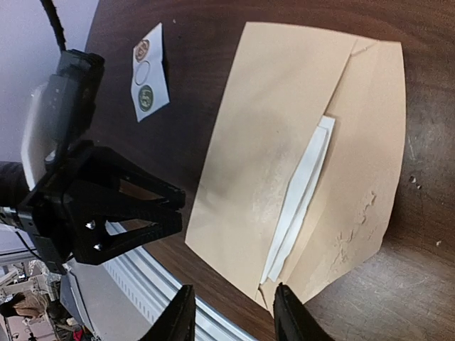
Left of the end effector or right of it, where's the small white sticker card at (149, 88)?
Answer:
Left.
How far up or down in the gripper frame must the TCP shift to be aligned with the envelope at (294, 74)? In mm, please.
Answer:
Up by 84 mm.
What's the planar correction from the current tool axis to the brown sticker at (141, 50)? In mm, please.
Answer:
Left by 122 mm, up by 120 mm.
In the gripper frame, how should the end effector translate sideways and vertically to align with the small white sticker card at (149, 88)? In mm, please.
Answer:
Left by 99 mm, up by 68 mm.
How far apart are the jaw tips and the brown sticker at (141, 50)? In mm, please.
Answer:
Roughly 308 mm.
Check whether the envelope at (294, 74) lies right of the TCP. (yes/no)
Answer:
Yes.
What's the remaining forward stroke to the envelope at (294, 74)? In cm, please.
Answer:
Roughly 11.0 cm.
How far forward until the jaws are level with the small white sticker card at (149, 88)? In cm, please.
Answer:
Roughly 21.8 cm.
